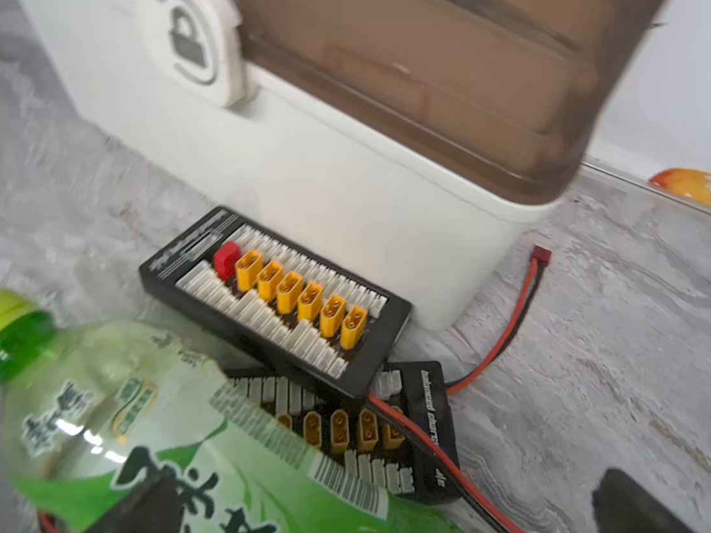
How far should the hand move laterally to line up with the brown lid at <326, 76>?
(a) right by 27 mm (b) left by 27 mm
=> (b)
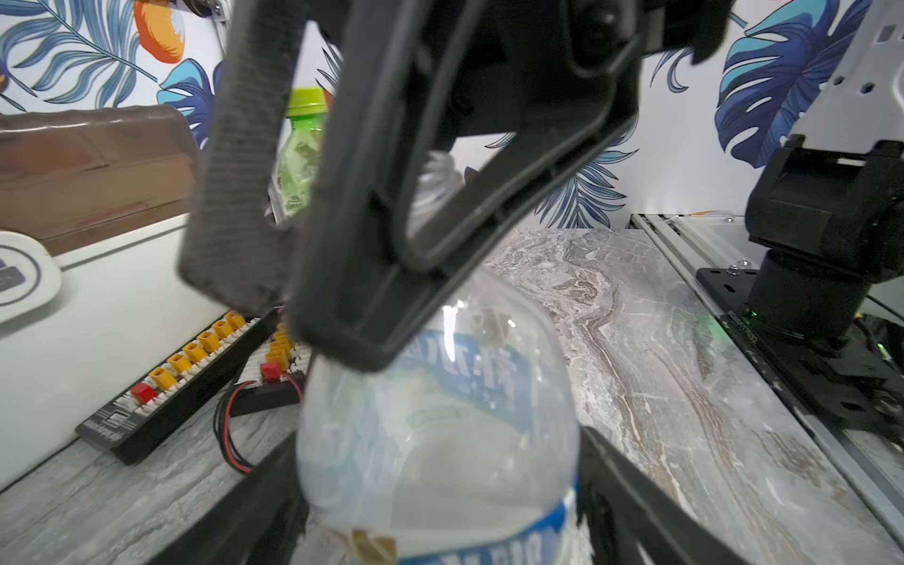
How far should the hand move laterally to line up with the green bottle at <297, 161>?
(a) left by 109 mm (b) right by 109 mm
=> (a)
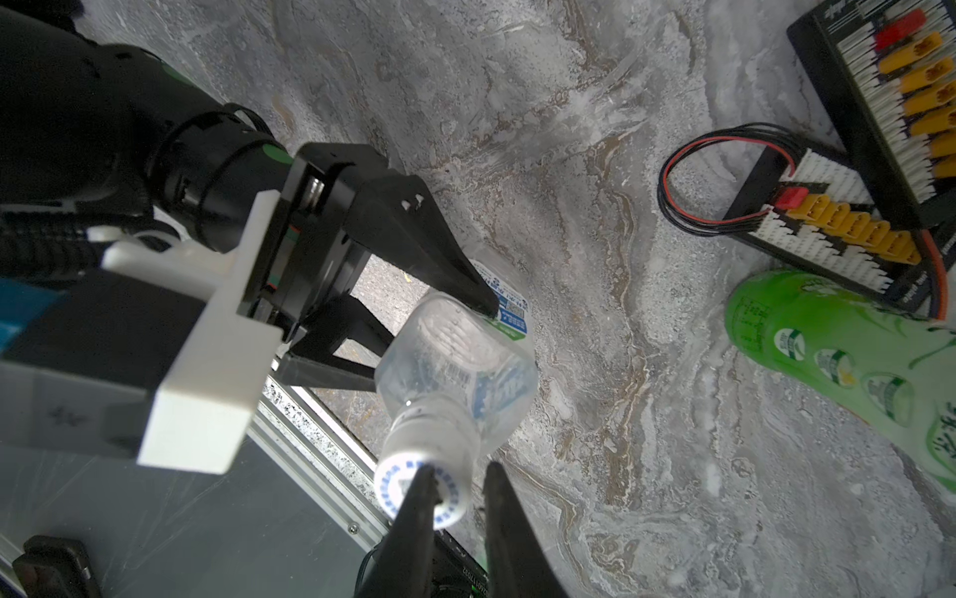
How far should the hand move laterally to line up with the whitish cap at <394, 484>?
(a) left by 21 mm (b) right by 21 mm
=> (a)
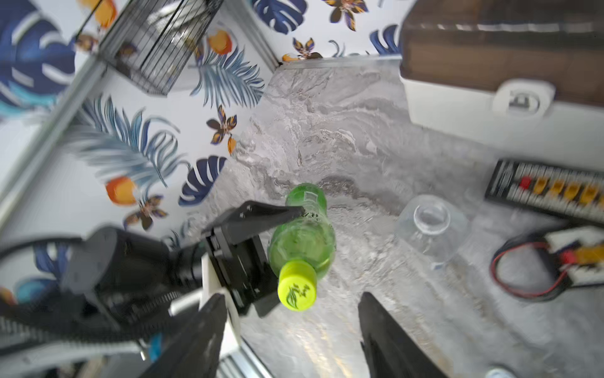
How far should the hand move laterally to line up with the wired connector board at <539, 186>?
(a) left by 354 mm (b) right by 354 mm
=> (b)
